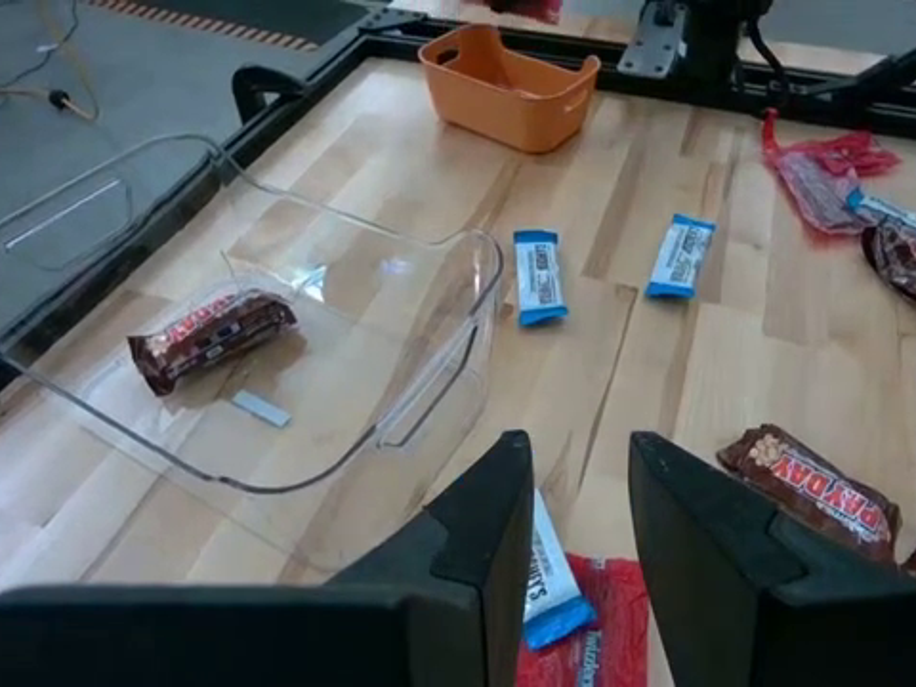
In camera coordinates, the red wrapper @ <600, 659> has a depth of 10.9 inches.
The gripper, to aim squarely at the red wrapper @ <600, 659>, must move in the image down.
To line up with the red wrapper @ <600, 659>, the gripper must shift right.
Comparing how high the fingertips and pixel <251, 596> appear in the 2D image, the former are higher.
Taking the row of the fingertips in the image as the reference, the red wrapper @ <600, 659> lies below it.
